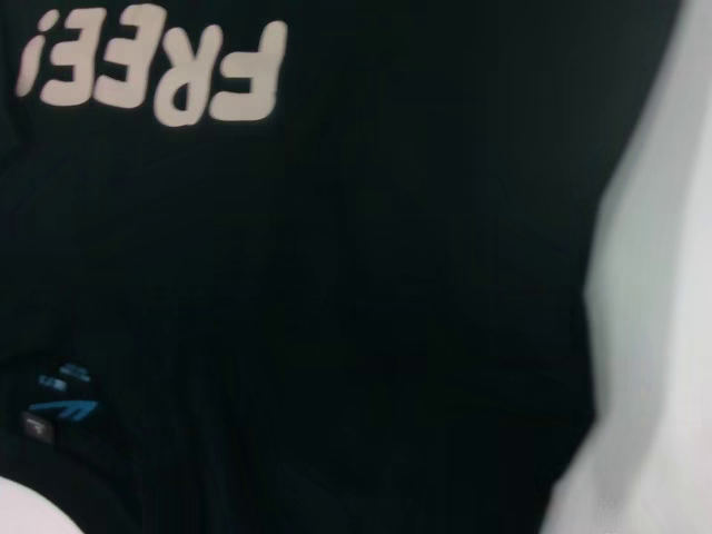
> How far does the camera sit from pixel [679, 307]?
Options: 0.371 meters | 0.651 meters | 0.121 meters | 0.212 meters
0.212 meters
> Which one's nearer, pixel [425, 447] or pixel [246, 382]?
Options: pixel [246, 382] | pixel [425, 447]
pixel [425, 447]
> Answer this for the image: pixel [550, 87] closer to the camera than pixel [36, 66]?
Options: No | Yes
Yes
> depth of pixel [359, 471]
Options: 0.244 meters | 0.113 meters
0.244 meters
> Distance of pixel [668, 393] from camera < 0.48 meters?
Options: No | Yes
Yes
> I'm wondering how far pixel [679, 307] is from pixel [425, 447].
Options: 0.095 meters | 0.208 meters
0.095 meters
